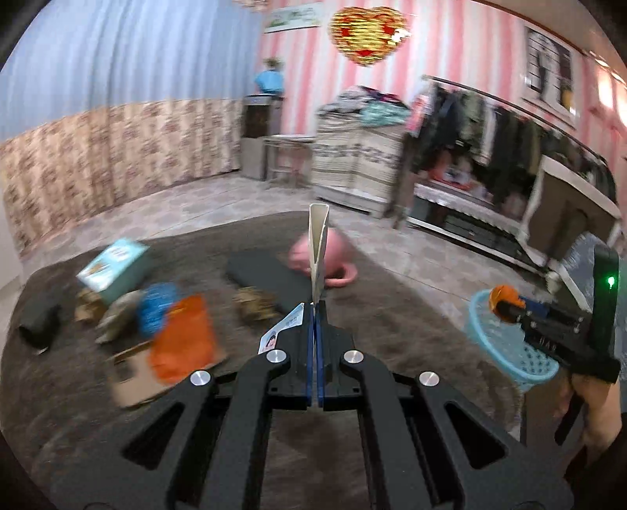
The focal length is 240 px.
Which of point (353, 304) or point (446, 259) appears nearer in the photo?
point (353, 304)

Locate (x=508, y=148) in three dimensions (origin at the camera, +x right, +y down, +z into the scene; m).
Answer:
(1.455, -0.750, 1.240)

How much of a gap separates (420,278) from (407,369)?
121.0 centimetres

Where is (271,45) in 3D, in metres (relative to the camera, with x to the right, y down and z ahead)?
(-0.527, -2.573, 2.216)

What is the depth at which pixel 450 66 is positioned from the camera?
1523 mm

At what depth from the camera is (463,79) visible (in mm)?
1521

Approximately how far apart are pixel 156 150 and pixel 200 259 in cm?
229.0

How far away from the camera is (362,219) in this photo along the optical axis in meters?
2.023

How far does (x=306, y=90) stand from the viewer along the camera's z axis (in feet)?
7.651

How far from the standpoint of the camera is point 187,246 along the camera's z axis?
39.9 cm

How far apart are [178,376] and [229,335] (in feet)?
0.286

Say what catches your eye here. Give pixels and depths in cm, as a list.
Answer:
- folded white card (318, 251): 12.8 cm

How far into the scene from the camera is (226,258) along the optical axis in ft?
1.296

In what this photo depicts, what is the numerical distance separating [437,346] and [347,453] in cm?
19.2

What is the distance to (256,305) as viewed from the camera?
281 millimetres

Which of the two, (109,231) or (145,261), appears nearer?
(145,261)

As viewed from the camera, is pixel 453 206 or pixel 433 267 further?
pixel 453 206

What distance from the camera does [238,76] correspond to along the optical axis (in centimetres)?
225.2
